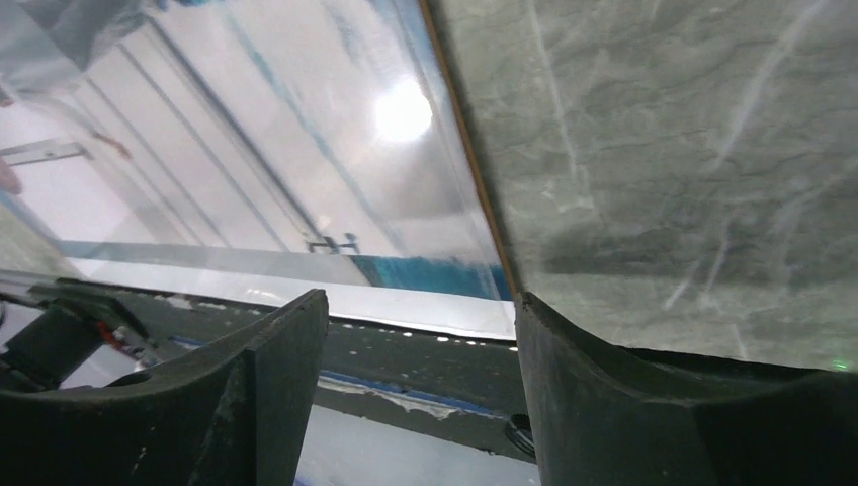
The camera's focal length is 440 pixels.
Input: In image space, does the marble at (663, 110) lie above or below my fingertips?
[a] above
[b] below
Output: [a] above
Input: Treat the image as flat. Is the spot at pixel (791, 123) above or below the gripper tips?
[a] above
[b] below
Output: [a] above
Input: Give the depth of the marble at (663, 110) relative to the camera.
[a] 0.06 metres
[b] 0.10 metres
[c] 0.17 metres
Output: [b] 0.10 metres
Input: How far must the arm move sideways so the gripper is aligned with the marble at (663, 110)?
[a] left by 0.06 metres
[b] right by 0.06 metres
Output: [b] right by 0.06 metres
